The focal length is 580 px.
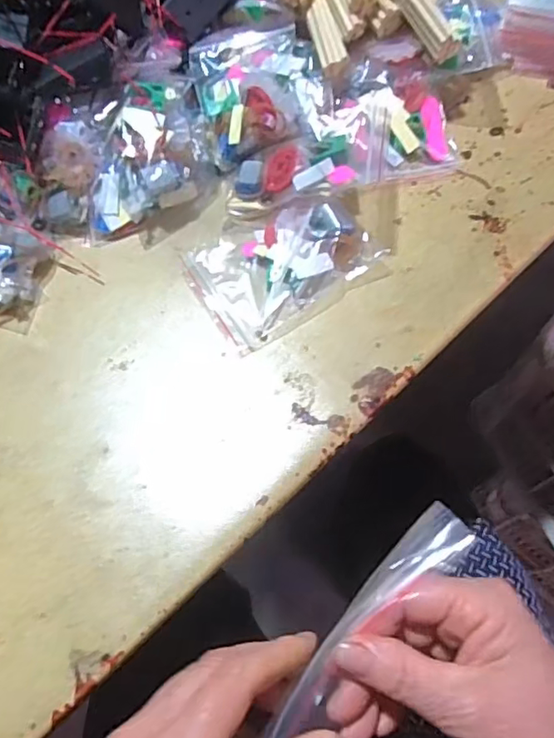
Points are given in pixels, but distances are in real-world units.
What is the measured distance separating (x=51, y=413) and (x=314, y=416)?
15.9cm

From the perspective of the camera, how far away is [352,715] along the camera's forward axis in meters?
0.252

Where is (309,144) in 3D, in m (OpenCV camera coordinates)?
(0.022, -0.151, 0.386)

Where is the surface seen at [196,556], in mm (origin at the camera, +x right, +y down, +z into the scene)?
(-43, 101, 311)

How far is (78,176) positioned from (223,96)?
11.8 cm

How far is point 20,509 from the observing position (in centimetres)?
32.5

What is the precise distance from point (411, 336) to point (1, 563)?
0.270 metres

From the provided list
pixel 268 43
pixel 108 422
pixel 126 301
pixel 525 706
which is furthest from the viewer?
pixel 268 43

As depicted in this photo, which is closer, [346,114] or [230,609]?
[346,114]

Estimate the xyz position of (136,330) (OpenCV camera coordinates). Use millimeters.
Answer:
(-90, -25, 370)

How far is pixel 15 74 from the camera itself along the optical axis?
1.201 feet

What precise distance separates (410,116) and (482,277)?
133mm

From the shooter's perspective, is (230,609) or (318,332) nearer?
(318,332)

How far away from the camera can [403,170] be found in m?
0.413

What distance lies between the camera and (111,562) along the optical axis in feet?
1.024

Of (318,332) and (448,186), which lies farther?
(448,186)

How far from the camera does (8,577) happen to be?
31.3cm

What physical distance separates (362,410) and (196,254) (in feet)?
0.490

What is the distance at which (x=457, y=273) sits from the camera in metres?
0.374

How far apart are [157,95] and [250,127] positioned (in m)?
0.066

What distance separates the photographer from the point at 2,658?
11.63 inches

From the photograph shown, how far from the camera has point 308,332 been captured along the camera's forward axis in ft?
1.196

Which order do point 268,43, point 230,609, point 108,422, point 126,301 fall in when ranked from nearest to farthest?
point 108,422 < point 126,301 < point 268,43 < point 230,609
